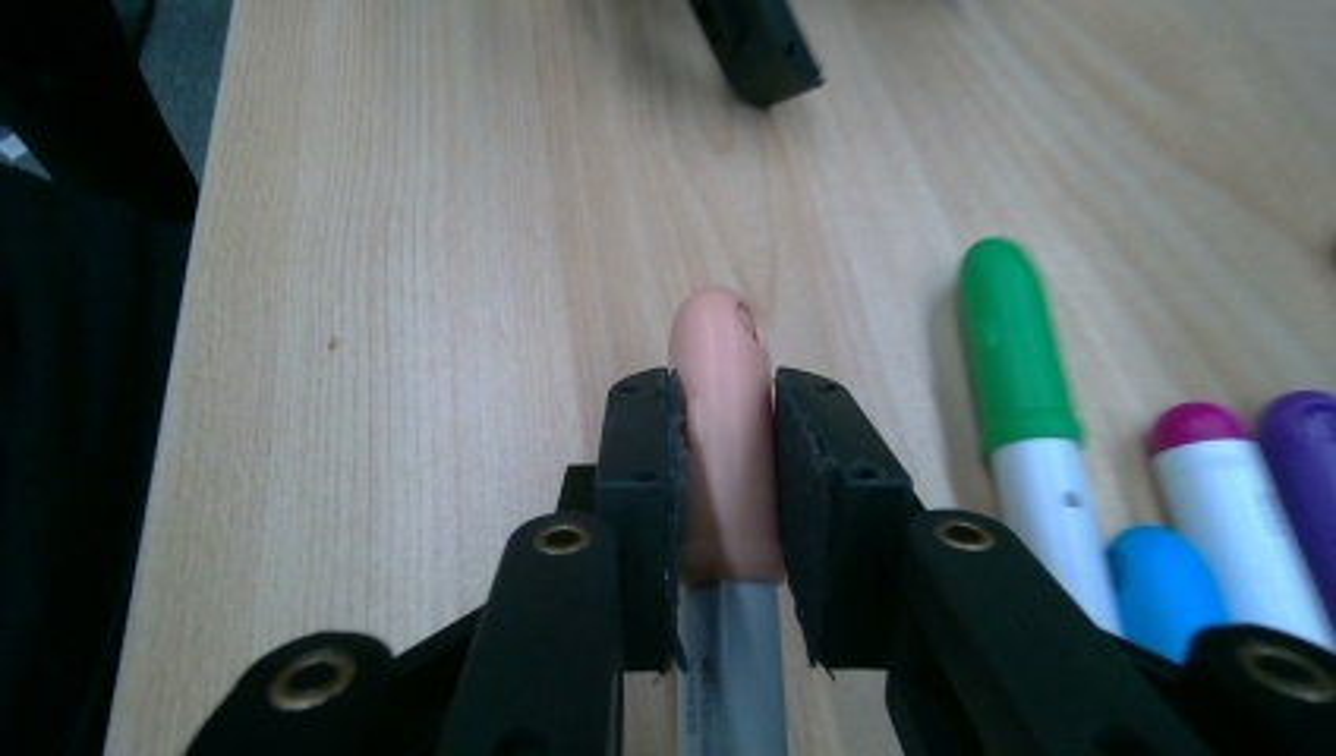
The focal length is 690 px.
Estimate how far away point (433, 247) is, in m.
0.156
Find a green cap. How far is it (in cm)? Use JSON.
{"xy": [1022, 401], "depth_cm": 12.6}
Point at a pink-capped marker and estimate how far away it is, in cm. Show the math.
Location: (1208, 464)
Edges: (1199, 549), (1283, 515)
Apparent size = √((1283 - 1199)² + (549 - 515)²) = 91 px
Physical size ≈ 1.5 cm
Distance from the camera = focal length × physical size / apparent size = 690 × 1.5 / 91 = 11.4 cm
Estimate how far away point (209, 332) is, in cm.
14.5
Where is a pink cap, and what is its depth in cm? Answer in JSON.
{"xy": [1198, 420], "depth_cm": 12.6}
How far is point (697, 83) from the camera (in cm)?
18.1
